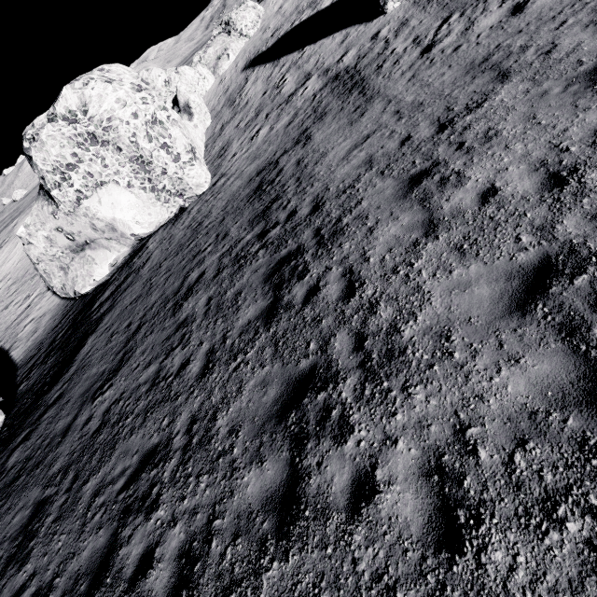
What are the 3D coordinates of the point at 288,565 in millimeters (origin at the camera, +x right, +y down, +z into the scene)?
(-127, 3469, 3875)

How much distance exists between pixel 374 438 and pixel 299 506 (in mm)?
1433

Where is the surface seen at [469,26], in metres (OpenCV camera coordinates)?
(6.72, -10.68, 11.72)

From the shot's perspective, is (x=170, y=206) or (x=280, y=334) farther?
(x=170, y=206)

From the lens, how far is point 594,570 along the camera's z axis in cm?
261

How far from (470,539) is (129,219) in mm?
17850

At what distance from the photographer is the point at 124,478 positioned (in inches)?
261

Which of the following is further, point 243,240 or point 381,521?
point 243,240

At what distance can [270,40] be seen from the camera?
91.4ft

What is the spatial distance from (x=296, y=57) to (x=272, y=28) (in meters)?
10.6

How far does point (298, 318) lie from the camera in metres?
6.75

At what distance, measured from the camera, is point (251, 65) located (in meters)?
27.5

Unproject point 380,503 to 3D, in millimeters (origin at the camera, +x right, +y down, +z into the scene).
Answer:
(1028, 2578, 3758)

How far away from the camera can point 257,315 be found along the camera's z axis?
302 inches

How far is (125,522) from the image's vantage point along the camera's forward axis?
19.1 ft

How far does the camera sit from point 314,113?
49.7 feet

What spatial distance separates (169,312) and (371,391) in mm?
8505

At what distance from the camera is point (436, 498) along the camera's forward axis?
349cm

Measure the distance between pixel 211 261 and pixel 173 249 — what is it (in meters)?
4.84

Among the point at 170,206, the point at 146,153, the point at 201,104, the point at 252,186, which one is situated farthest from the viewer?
the point at 201,104

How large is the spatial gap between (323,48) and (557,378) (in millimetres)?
24632

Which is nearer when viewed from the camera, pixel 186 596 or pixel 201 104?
pixel 186 596

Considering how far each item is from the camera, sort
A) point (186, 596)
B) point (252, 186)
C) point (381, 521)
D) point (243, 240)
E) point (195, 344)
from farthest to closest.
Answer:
point (252, 186) > point (243, 240) > point (195, 344) > point (186, 596) > point (381, 521)
